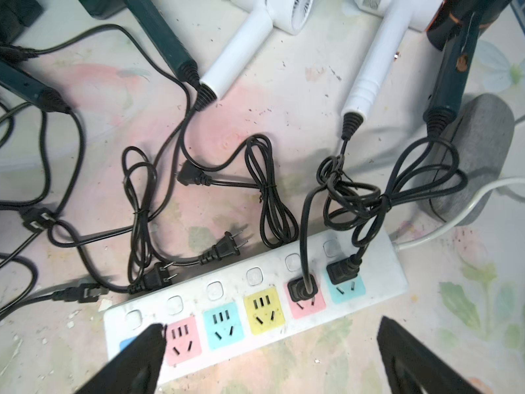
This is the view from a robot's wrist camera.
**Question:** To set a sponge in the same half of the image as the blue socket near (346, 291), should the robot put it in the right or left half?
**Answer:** right

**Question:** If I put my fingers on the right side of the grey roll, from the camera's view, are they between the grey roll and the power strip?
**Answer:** no

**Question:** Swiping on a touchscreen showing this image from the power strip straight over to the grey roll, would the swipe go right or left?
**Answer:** right

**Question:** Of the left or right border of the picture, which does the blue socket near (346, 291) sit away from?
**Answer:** left

